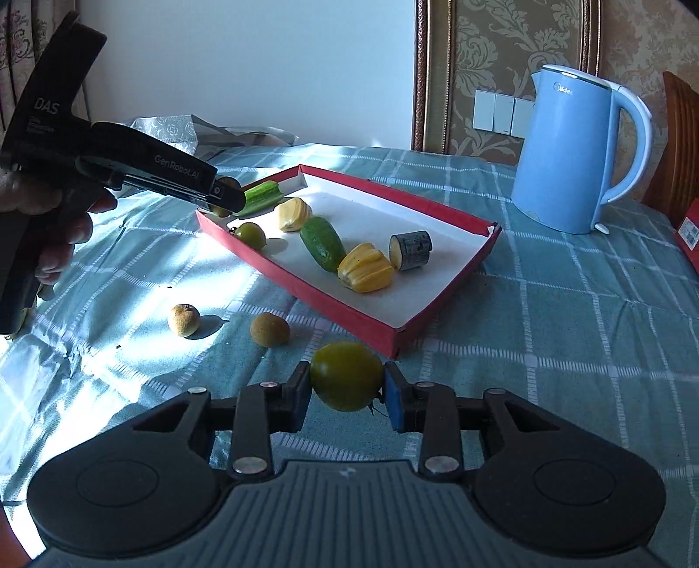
Relative to the camera, point x=500, y=244 sits at a depth of 36.2 cm.
The straight-line distance between the green tomato at pixel x=346, y=376 and the checked teal cloth at pixel x=568, y=327 is 24.8 cm.
From the lens, the checked teal cloth at pixel x=568, y=327 is about 25.8 cm away.
The real-world distance between point x=368, y=233 and point x=375, y=262 is approximately 8.5 cm.
The green tomato at pixel x=346, y=376 lies at roughly 12.6 cm from the camera.
From the lens, point x=588, y=354 is about 23.2 cm away.
